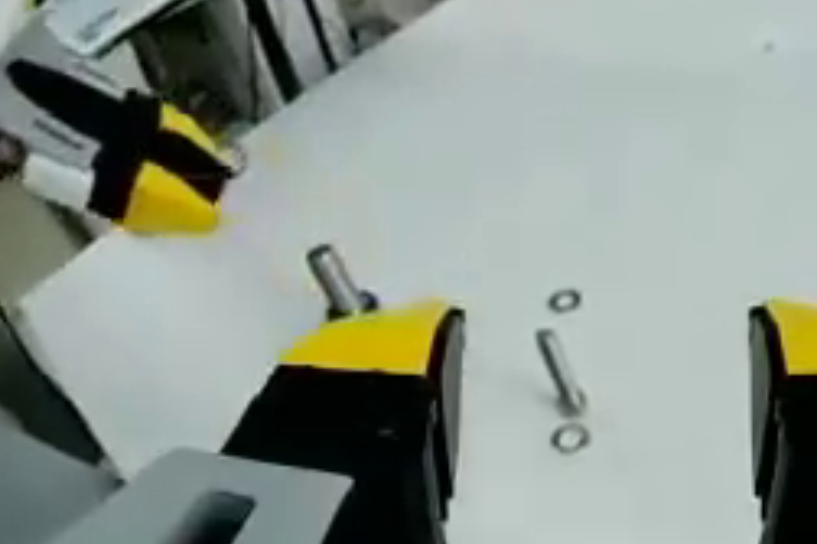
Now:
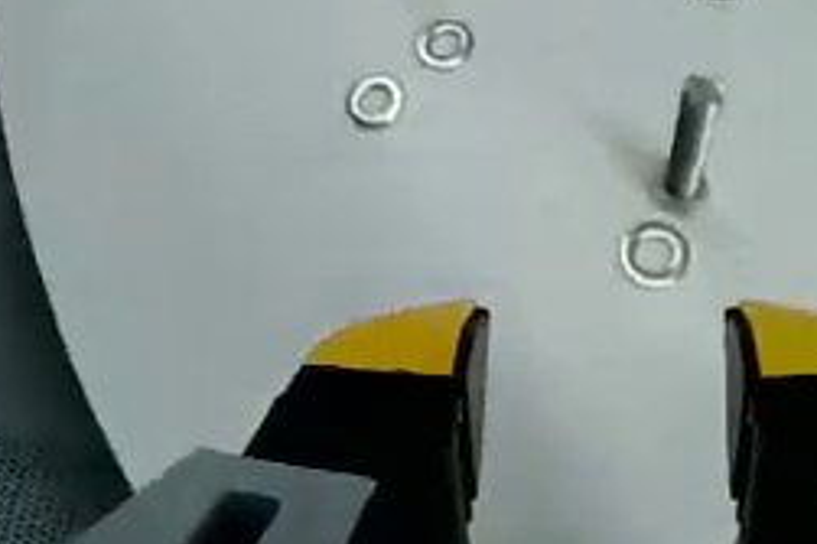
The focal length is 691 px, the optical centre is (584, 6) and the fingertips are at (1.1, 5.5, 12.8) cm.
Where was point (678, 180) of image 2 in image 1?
[568, 396]
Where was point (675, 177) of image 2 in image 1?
[565, 395]
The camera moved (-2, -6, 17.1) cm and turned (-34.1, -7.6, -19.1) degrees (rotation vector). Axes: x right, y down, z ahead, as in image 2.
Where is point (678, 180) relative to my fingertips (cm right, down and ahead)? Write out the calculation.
Match in image 1: (568, 396)
Lens distortion: too large to triangulate
Depth by eye ≈ 17.7 cm
Right of the camera ≈ 2.5 cm
Down from the camera ≈ 4.6 cm
From the fingertips = (right, down, depth) − fingertips = (2.5, 4.6, 17.7) − (1.1, 5.5, 12.8) = (1.4, -0.9, 4.9) cm
Between the fingers? no
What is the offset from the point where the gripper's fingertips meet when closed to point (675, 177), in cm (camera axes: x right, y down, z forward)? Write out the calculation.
Match in image 1: (565, 395)
Lens distortion: too large to triangulate
Depth by eye ≈ 17.8 cm
Right of the camera = (x − centre x) × depth ÷ focal length = (675 − 584) × 17.8 ÷ 691 = 2.3 cm
Down from the camera = (y − centre y) × depth ÷ focal length = (177 − 6) × 17.8 ÷ 691 = 4.4 cm
From the fingertips = (right, down, depth) − fingertips = (2.3, 4.4, 17.8) − (1.1, 5.5, 12.8) = (1.2, -1.1, 5.0) cm
Between the fingers? no
